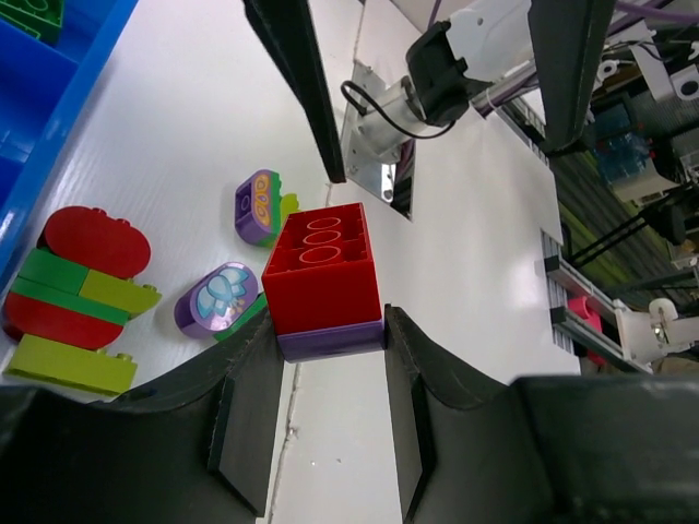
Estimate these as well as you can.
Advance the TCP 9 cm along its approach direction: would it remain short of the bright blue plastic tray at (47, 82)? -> Yes.
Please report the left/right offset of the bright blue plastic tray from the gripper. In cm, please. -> 19.4 to the left
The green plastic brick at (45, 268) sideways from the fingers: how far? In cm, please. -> 17.5 to the left
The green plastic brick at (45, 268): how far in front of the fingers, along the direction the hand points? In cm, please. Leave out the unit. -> 7.9
